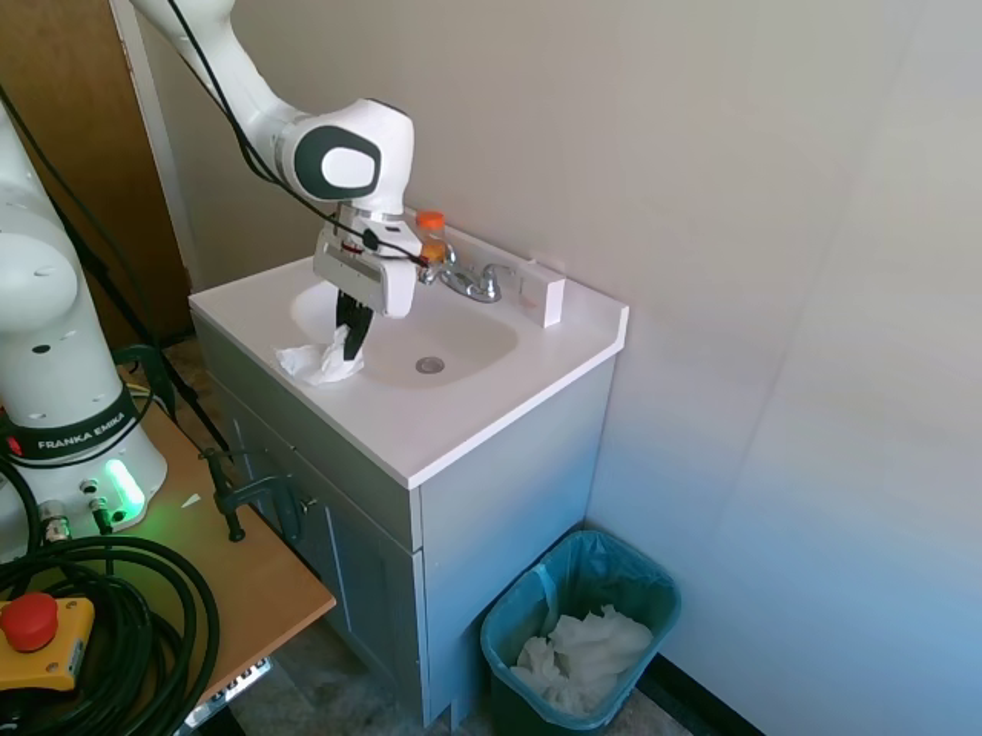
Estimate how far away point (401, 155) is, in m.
0.768
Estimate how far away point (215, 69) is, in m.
0.677
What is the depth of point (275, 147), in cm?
71.1
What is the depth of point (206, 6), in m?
0.557
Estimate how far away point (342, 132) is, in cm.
69.6
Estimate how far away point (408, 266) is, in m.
0.787
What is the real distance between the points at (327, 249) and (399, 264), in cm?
15.9
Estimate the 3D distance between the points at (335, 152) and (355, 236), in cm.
12.0
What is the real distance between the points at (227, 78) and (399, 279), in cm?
29.8
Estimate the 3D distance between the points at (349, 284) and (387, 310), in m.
0.092
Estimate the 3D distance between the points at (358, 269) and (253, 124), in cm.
21.3
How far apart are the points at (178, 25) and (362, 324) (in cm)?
40.3
